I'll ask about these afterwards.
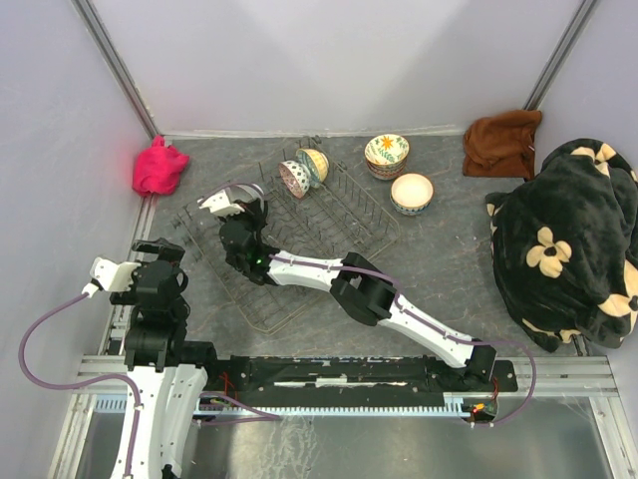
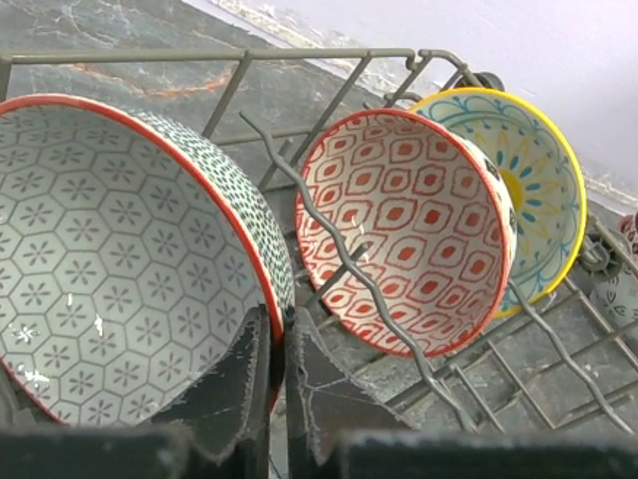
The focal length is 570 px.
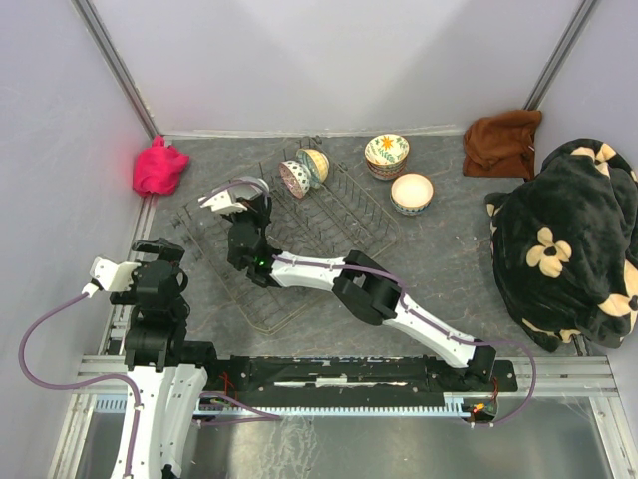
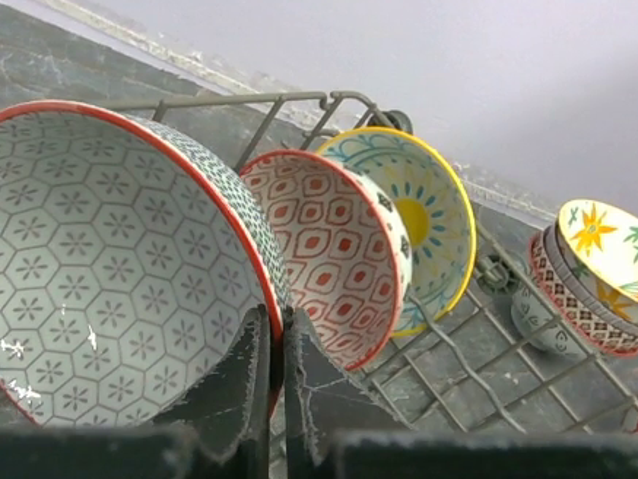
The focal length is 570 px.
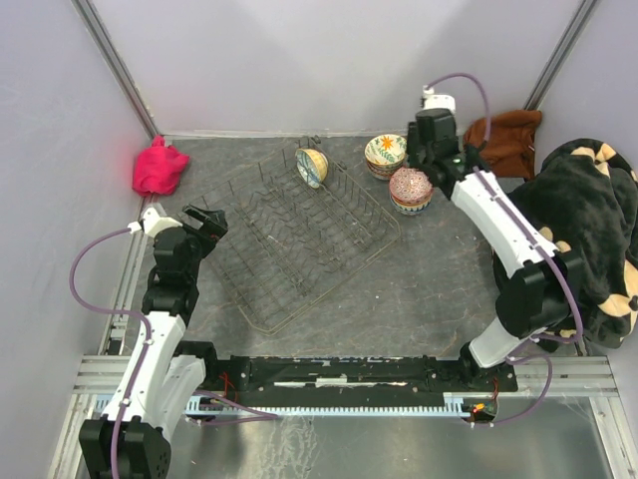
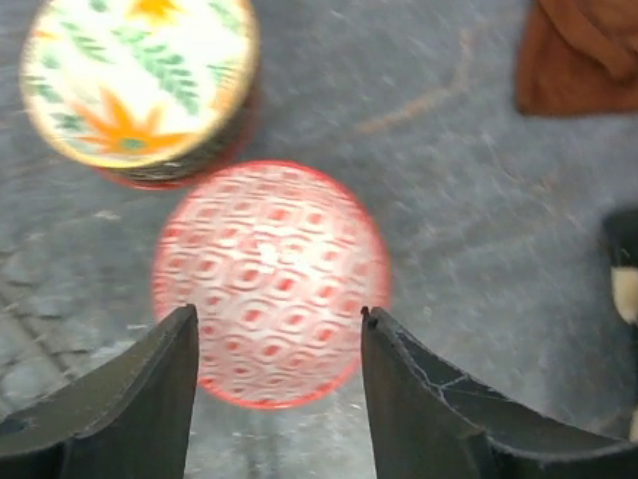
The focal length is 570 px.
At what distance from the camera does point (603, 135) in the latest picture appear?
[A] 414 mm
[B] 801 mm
A

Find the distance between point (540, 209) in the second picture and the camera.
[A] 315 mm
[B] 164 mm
A

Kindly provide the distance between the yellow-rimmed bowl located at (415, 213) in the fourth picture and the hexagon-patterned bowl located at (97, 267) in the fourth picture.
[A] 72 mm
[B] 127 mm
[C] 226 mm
C

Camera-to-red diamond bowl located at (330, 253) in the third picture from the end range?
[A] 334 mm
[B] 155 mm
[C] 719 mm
A

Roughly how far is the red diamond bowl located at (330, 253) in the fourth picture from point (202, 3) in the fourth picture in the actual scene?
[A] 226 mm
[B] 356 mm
A

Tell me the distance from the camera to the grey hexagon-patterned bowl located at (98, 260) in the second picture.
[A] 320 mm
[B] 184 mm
B

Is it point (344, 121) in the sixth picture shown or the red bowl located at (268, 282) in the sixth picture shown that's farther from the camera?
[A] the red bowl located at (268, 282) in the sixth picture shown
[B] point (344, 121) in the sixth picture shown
B

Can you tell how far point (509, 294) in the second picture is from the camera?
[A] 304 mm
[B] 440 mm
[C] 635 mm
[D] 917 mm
A

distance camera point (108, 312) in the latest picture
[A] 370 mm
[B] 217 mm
A

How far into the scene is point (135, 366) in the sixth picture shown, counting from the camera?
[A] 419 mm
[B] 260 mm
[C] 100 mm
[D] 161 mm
C

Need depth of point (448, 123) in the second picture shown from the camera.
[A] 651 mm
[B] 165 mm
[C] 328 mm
C

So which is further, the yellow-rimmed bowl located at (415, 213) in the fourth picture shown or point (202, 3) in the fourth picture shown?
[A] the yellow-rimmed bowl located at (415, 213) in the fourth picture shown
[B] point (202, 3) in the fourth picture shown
B

